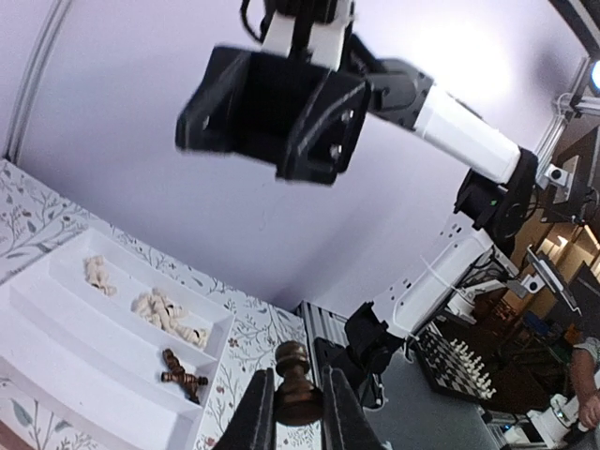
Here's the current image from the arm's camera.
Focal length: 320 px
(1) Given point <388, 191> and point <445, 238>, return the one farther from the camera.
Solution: Point <388, 191>.
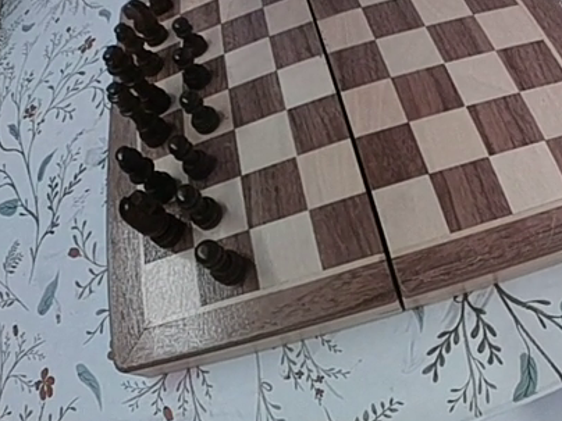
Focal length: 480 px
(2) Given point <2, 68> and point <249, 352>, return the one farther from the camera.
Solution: Point <2, 68>.
